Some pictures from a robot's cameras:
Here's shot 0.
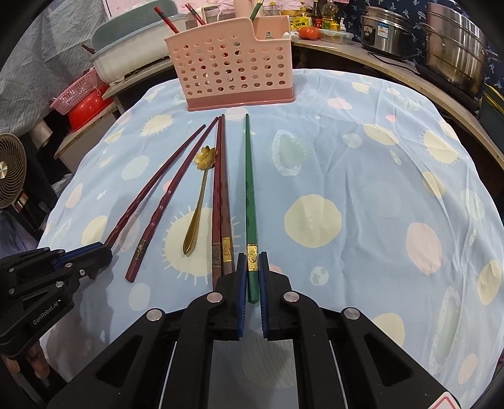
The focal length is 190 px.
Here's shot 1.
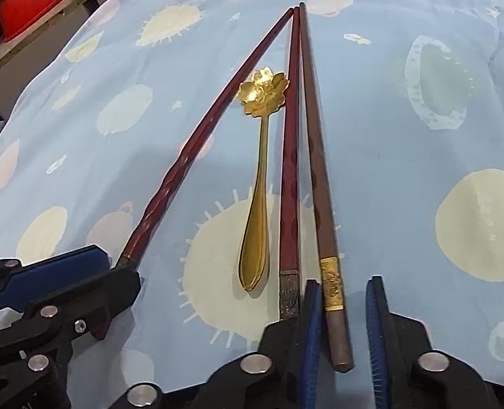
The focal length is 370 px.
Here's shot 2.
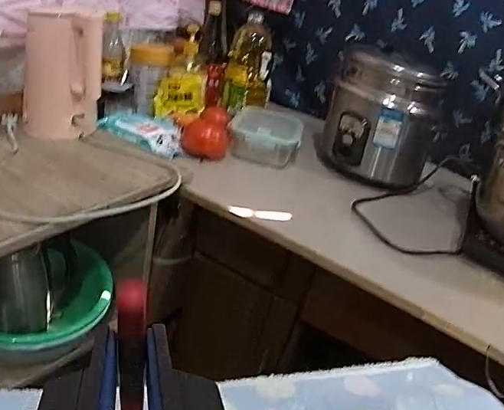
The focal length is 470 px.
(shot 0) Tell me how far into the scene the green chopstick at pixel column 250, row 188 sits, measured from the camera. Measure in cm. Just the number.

16.3

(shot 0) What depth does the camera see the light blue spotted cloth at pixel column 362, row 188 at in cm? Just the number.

15.8

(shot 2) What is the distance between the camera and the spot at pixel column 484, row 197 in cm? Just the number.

81.0

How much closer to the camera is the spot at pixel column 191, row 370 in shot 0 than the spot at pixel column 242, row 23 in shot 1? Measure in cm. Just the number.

21.6

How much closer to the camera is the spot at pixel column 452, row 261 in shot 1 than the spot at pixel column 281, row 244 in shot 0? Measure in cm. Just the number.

2.7

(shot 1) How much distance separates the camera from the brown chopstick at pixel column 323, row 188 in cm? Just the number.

15.0

